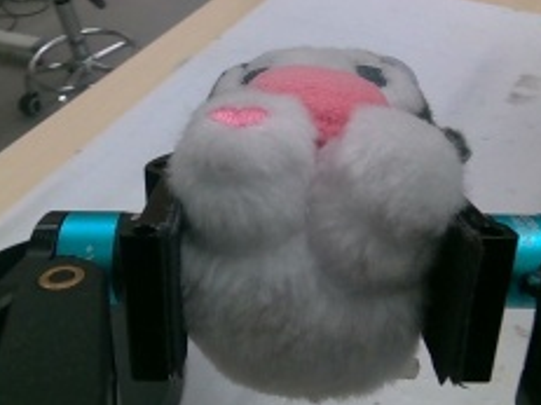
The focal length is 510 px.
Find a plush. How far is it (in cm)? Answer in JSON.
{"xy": [317, 162], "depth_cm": 8.5}
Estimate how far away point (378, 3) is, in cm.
57.1
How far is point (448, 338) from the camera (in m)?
0.082
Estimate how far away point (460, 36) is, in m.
0.513
